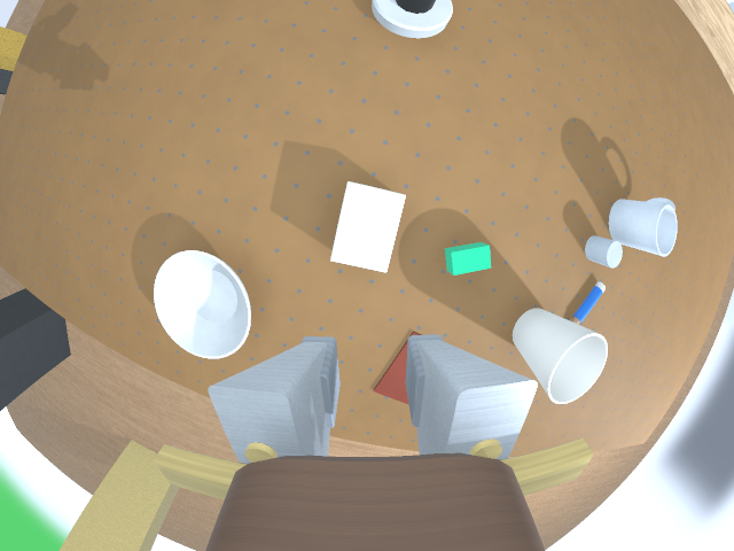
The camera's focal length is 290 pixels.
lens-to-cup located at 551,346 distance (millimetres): 253
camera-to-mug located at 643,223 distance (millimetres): 241
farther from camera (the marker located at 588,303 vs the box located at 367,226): marker
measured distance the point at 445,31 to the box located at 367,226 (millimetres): 251
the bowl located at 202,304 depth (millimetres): 306
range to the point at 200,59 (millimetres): 231
